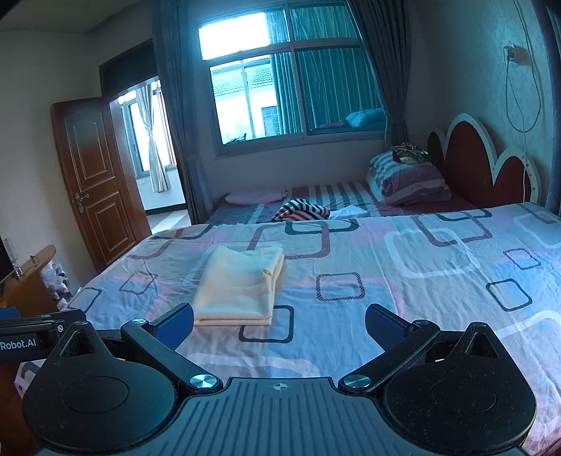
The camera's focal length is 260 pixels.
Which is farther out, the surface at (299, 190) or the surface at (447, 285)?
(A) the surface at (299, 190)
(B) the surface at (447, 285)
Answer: A
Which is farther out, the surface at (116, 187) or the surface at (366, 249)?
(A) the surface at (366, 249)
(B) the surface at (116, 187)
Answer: B
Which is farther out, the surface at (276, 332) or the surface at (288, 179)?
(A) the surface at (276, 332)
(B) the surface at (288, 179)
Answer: B
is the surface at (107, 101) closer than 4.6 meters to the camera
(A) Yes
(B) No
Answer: A
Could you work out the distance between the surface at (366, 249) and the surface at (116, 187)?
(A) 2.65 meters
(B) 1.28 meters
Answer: A
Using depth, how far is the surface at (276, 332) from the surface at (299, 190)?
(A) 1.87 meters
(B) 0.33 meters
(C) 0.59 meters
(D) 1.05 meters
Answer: A
